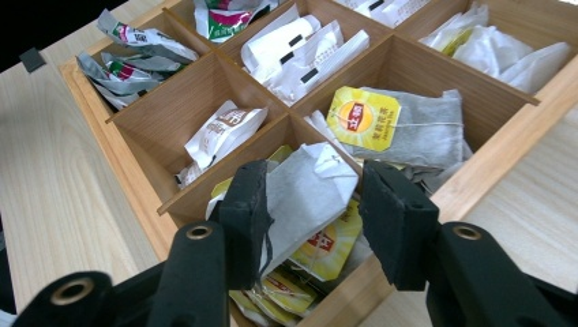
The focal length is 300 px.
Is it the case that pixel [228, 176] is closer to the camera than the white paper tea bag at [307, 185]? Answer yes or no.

no

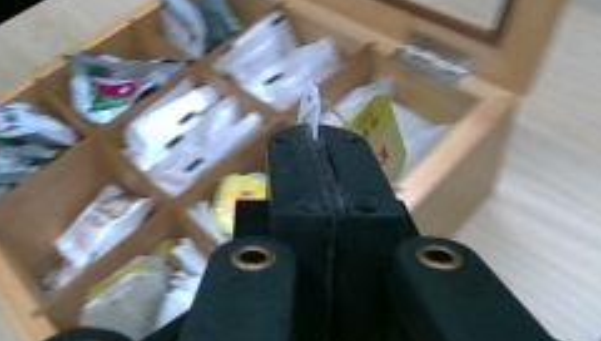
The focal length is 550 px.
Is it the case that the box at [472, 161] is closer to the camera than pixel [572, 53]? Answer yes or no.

yes

